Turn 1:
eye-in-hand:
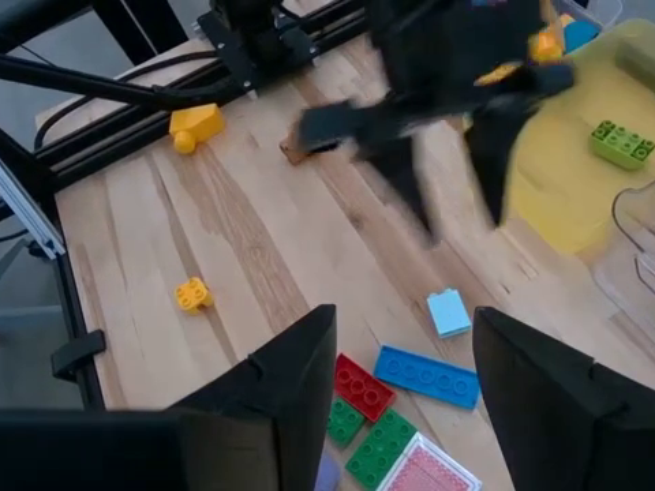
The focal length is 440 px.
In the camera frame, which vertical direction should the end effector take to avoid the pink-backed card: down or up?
up
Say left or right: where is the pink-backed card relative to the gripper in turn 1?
right
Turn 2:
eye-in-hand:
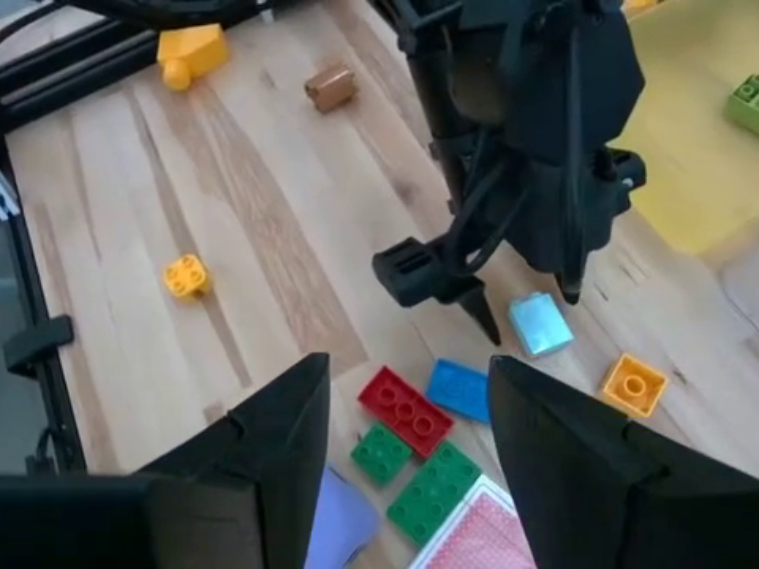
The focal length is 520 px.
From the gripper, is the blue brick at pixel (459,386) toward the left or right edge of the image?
right
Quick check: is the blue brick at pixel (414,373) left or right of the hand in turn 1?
right
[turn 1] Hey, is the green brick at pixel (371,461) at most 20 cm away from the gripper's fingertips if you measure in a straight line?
no
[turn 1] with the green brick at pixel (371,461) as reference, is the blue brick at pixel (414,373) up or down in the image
up
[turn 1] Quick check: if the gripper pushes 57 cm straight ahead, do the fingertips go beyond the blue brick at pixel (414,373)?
yes
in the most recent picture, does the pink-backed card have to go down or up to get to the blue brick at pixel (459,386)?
up
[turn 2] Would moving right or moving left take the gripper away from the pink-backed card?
left
